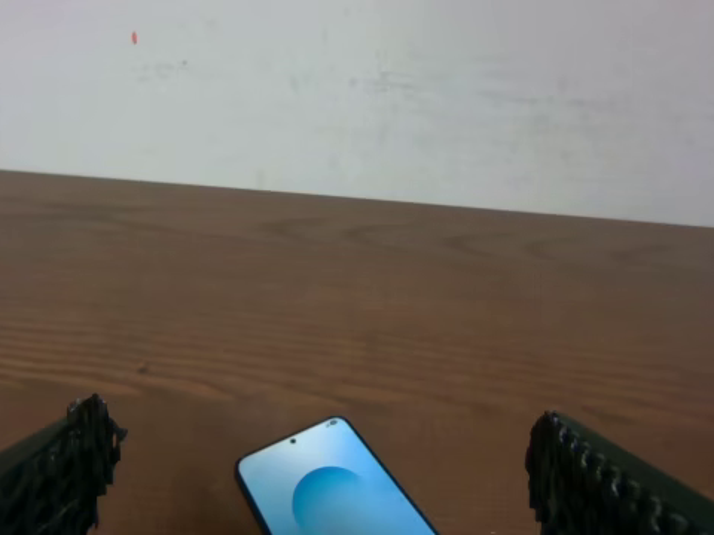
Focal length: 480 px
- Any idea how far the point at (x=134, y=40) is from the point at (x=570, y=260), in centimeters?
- around 53.2 cm
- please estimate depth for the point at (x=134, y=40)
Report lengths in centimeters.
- around 50.4 cm
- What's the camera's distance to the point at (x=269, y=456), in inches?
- around 10.6 in
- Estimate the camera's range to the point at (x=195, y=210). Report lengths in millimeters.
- around 535 mm
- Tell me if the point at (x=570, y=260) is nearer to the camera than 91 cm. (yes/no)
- yes
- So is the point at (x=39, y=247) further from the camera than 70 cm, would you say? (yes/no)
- no
